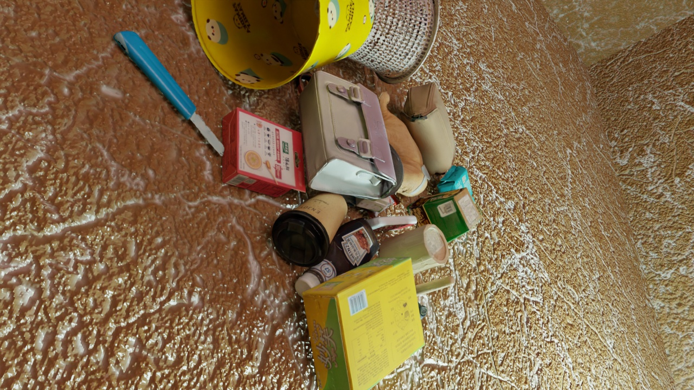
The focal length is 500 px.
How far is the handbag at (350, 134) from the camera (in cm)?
83.7
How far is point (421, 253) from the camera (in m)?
0.889
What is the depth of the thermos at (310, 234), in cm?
77.7
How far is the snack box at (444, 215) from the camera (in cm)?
107.1
